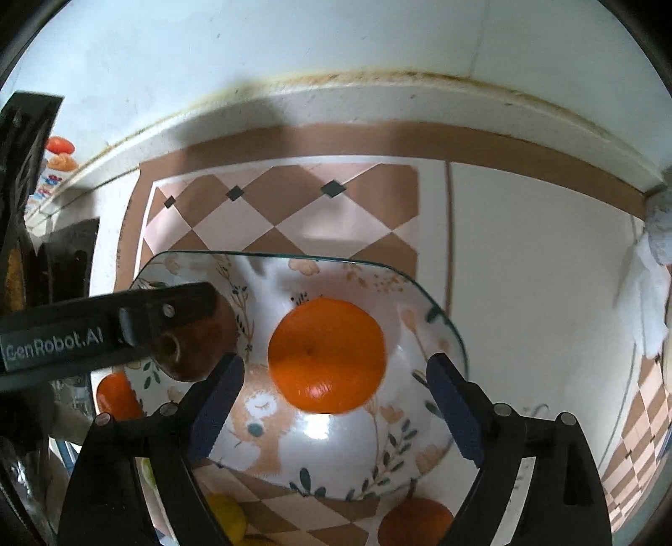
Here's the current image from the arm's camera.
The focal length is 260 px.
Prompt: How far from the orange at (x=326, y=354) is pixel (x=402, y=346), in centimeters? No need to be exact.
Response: 6 centimeters

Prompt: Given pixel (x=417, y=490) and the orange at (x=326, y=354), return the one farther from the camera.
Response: Pixel (x=417, y=490)

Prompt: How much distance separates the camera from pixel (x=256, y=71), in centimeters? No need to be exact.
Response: 13 centimeters

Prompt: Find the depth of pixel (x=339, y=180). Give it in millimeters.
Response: 179 millimeters

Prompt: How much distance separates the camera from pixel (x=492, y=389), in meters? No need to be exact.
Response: 0.15 meters

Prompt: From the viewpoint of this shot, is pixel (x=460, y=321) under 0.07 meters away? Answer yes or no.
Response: No

